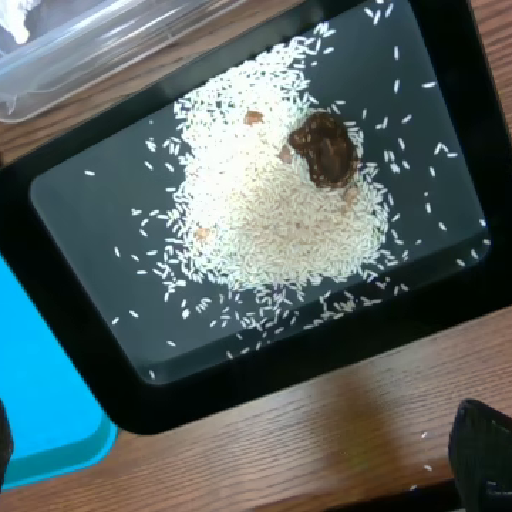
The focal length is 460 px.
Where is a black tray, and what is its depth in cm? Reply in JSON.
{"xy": [53, 211], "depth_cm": 29.2}
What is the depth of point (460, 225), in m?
0.28
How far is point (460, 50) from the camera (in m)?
0.23
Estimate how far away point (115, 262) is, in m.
0.30
